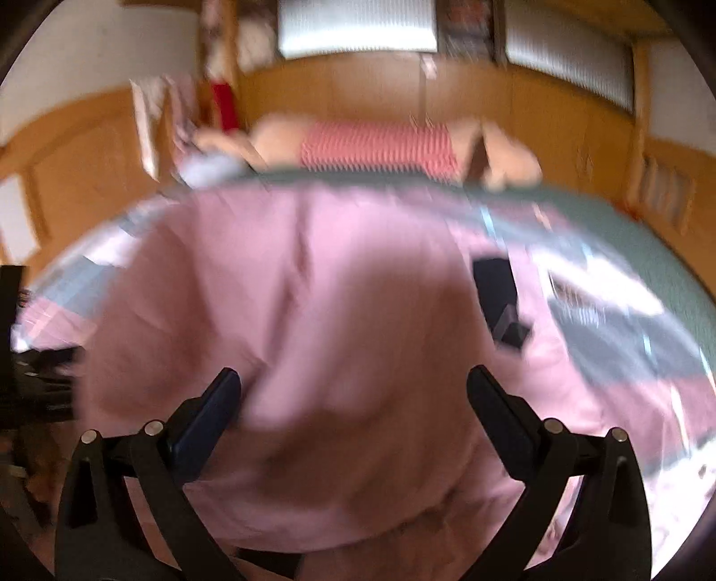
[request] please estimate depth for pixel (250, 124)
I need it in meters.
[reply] About 1.098 m.
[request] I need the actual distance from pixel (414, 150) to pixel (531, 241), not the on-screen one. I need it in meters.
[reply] About 0.539 m.
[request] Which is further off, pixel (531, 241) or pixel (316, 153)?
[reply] Pixel (316, 153).
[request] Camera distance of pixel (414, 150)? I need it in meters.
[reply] About 0.803 m.
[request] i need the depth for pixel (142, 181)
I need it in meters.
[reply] About 0.672 m.
